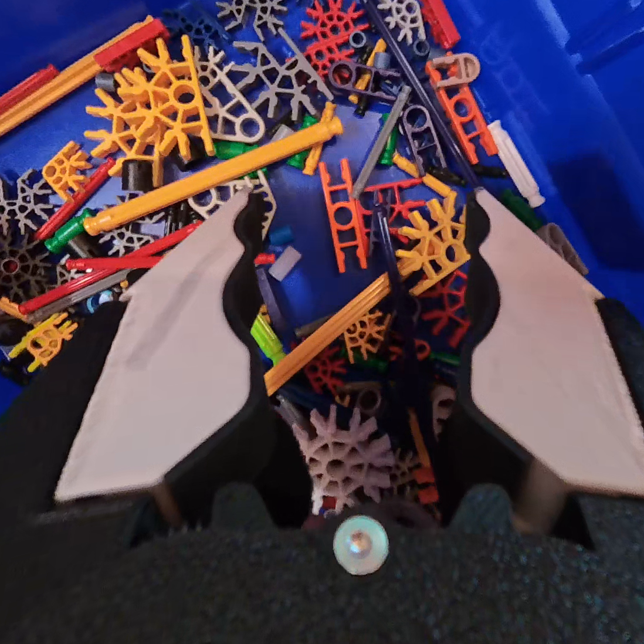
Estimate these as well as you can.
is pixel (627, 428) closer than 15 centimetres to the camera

Yep.

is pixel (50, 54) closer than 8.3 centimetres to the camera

Nope.

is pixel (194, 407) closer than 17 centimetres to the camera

Yep.

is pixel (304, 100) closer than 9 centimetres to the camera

Nope.

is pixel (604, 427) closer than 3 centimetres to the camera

Nope.

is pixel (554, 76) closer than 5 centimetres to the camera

Nope.

